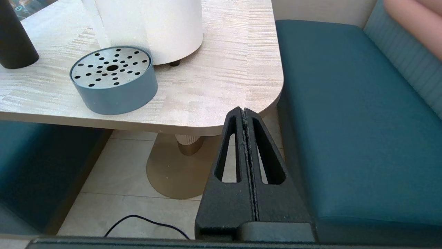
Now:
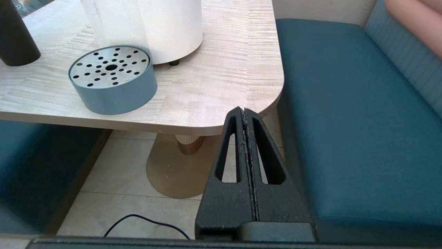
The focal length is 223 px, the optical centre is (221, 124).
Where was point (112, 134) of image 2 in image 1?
[112, 134]
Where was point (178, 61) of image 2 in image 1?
[178, 62]
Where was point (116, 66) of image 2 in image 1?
[117, 67]
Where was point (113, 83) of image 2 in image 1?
[114, 84]
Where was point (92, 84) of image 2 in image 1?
[93, 84]
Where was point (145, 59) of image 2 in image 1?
[146, 60]
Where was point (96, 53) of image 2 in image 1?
[97, 54]
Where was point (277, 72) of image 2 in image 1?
[277, 73]
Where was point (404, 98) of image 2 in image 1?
[404, 99]
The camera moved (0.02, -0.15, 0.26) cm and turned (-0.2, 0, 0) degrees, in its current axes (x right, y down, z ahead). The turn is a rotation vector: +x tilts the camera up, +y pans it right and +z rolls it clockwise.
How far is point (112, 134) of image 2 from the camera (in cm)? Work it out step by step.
Same point in image 1: (112, 134)
Lens distortion: small
Corrected for the turn = (112, 134) rotated by (0.2, 0, 0) degrees = (112, 133)
Shift in y = 133 − 134 = -1 px, too small to triangulate
Depth by eye ≈ 126.3 cm
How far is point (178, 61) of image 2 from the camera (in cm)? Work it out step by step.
Same point in image 1: (178, 62)
Lens distortion: small
Corrected for the turn = (178, 62) rotated by (0.2, 0, 0) degrees = (178, 61)
Shift in x = 178 − 178 = 0 px, too small to triangulate
Depth by eye ≈ 43.0 cm
